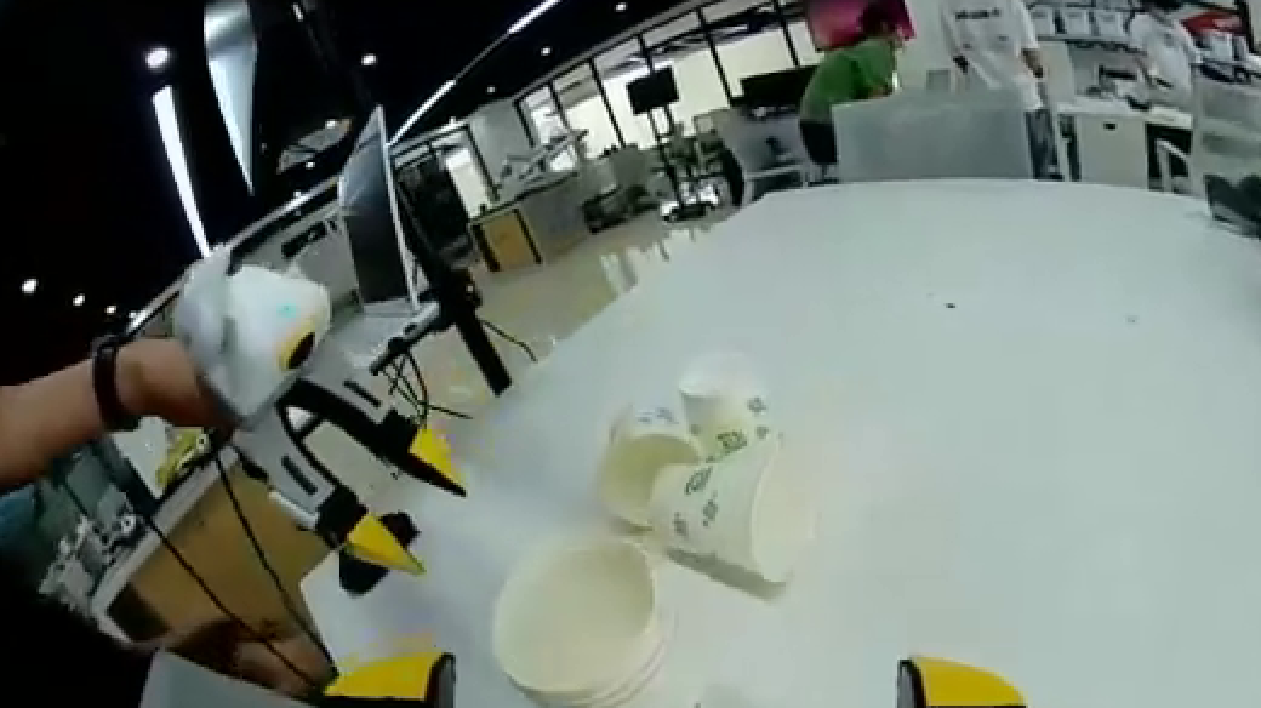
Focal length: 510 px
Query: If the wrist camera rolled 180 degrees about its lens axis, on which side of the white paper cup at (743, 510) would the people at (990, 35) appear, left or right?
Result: left
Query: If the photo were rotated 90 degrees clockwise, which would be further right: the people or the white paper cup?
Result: the people
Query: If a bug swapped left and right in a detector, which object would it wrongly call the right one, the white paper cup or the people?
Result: the white paper cup
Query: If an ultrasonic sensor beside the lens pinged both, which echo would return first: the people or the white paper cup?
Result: the white paper cup
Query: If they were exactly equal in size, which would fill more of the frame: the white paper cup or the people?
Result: the white paper cup
